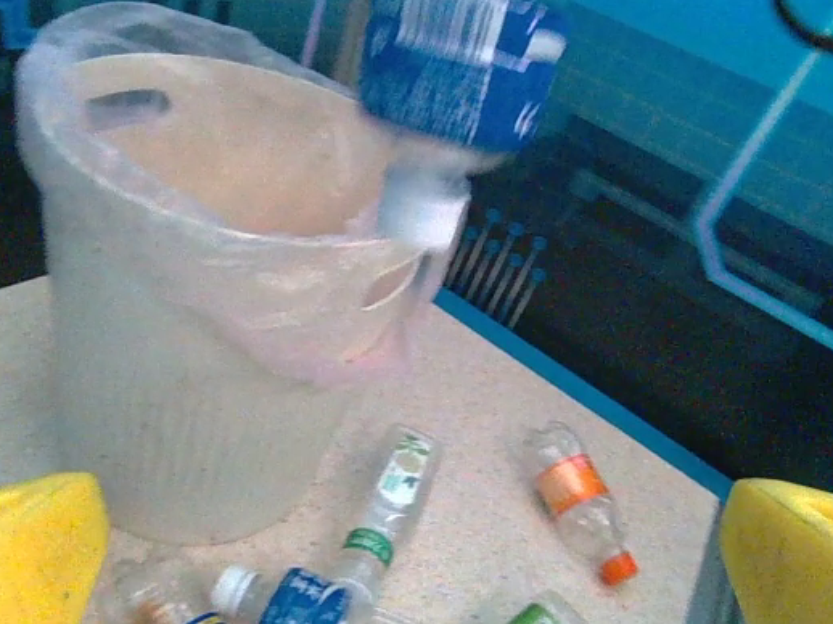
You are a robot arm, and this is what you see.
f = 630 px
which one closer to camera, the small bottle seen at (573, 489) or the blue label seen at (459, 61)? blue label
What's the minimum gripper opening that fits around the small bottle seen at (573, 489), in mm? 55
